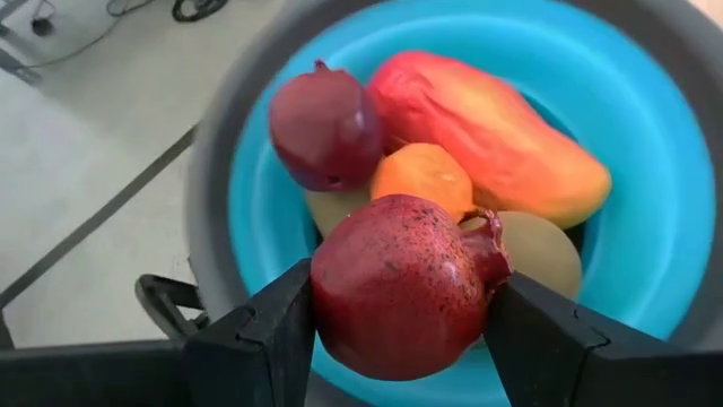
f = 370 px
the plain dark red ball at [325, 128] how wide 4.0 centimeters.
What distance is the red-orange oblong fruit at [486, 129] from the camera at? 14.9 centimeters.
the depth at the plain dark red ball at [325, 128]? 13.1 centimeters.
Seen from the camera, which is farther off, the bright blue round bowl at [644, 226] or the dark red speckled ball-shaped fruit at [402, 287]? The bright blue round bowl.
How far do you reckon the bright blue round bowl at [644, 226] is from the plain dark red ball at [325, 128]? 12.3 centimeters.
